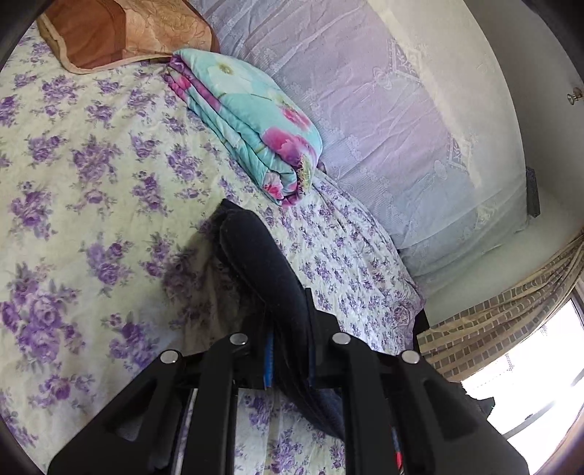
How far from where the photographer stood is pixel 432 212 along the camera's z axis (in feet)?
2.730

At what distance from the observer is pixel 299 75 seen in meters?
0.620

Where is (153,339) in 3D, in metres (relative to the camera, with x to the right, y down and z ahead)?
(-0.115, 0.085, 0.151)

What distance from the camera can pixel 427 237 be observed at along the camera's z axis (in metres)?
0.895

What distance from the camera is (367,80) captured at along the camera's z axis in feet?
1.970

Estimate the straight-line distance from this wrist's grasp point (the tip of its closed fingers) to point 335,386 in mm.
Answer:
67

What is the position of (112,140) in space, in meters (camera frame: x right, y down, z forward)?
(-0.209, -0.118, 0.183)

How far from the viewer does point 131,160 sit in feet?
0.682

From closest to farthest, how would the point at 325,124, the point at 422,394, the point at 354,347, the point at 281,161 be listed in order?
the point at 422,394 < the point at 354,347 < the point at 281,161 < the point at 325,124

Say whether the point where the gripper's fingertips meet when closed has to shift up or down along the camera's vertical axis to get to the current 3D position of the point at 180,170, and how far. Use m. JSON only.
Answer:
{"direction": "up", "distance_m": 0.134}

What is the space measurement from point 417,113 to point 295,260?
28.78 inches

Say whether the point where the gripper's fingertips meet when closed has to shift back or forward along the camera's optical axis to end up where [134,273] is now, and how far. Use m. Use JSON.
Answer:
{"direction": "forward", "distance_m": 0.036}

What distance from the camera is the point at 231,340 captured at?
7.9cm

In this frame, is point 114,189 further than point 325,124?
No

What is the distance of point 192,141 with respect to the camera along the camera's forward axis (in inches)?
13.01

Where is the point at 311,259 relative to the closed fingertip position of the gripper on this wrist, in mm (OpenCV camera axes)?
(55, 11, 402)

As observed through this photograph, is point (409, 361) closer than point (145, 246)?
Yes

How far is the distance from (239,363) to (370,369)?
4.7 centimetres

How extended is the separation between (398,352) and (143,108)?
1117mm

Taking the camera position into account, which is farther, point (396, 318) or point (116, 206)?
point (396, 318)

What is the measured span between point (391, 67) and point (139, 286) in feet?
2.975

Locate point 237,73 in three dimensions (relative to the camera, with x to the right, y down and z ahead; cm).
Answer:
(-12.3, -39.7, 41.7)

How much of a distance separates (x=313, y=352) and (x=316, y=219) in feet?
2.172

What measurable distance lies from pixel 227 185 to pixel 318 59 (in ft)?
1.959

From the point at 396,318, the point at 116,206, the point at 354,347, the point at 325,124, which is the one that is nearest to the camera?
the point at 354,347

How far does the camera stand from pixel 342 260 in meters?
0.742

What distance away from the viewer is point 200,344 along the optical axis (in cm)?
18.9
